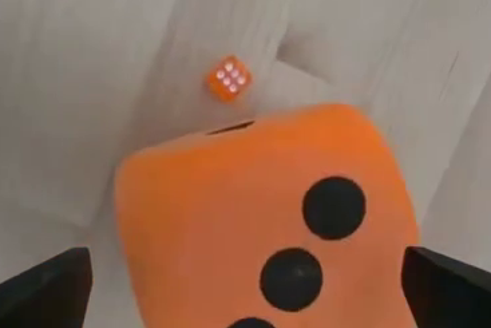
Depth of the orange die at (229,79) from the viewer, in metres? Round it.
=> 0.17 m, roughly.
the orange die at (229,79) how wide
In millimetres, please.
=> Just about 16 mm.
